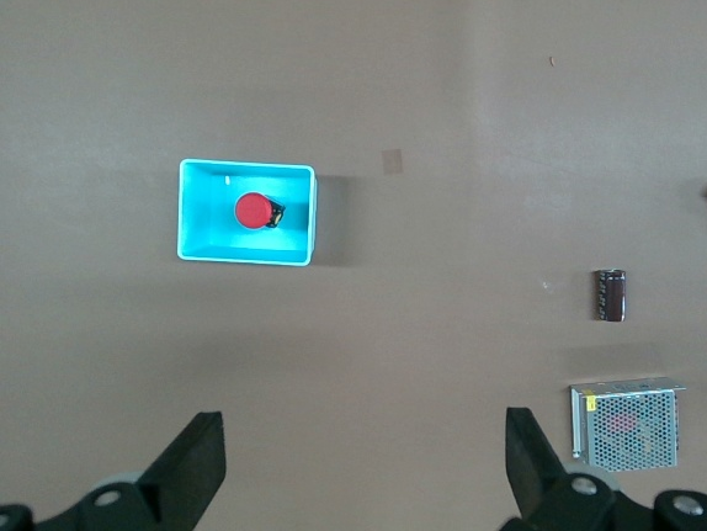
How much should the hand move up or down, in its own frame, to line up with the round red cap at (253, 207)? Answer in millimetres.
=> 67 millimetres up
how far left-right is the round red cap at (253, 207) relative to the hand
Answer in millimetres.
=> 144 millimetres to the left
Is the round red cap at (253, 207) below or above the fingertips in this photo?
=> above
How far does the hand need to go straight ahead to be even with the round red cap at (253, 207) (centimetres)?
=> about 34.7 centimetres
